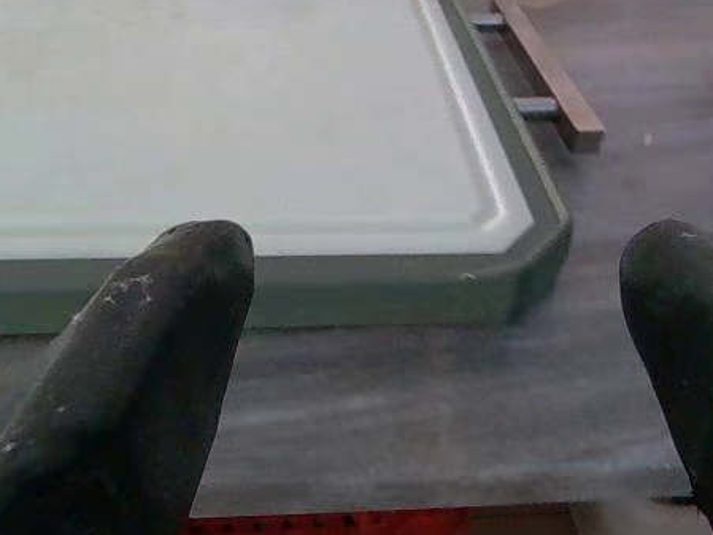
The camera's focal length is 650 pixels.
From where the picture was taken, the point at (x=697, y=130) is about 24.5 cm away.
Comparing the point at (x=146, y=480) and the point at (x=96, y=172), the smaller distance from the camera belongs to the point at (x=146, y=480).
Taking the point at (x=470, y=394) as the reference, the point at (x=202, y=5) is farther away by 12.2 cm.
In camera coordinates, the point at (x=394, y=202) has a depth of 17.4 cm.
